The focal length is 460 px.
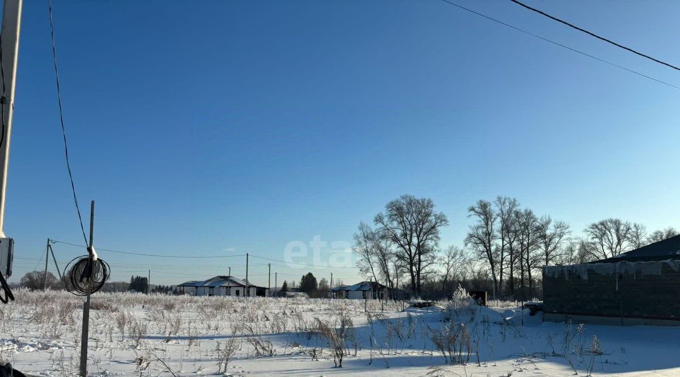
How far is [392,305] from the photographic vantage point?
116 ft

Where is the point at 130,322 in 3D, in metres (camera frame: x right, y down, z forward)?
(-6.01, 3.86, 13.20)

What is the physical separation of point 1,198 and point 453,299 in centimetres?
1967

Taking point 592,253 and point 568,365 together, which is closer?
point 568,365

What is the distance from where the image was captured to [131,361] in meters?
8.42

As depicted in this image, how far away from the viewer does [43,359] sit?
8312 mm

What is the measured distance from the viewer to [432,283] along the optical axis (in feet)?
218

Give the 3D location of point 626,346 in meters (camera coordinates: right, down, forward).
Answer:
(7.61, 4.21, 12.22)

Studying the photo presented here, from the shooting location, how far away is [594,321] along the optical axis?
17.9 metres

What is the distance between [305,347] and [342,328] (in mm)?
1000

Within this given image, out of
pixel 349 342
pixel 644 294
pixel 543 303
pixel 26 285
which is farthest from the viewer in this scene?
pixel 26 285

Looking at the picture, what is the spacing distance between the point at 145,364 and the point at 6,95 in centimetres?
494

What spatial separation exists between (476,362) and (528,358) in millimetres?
1225

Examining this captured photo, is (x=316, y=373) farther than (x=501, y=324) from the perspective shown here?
No

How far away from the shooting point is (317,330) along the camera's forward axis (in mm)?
12414

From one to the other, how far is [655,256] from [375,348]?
43.4ft

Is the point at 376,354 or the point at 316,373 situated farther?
the point at 376,354

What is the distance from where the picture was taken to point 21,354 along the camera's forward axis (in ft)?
28.5

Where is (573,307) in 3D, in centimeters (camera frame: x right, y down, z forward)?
(958, 487, 1884)

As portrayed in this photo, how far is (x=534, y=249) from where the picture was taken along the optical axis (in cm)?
5647

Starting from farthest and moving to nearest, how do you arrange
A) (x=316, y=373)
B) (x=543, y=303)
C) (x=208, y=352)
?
(x=543, y=303), (x=208, y=352), (x=316, y=373)

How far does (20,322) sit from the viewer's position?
14312 mm

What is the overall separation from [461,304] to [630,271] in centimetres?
681
